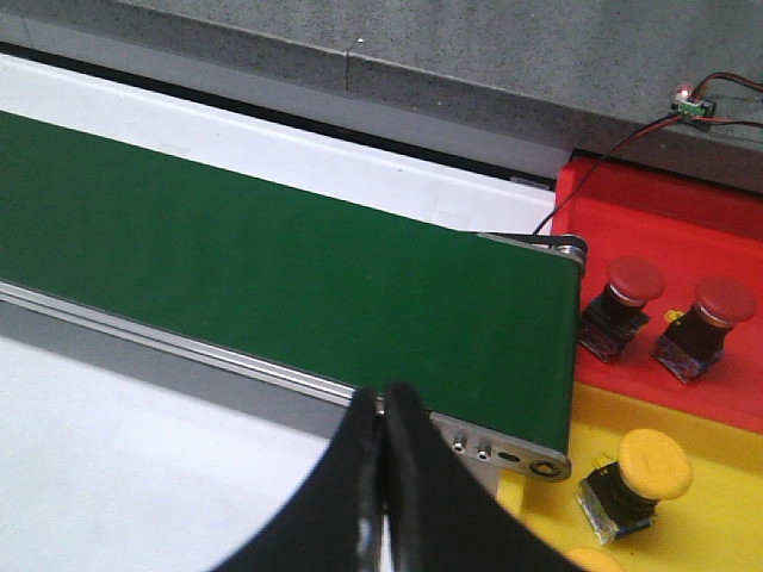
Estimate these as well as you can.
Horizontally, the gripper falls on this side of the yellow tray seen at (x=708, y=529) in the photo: left
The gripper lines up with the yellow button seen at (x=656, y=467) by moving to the right.
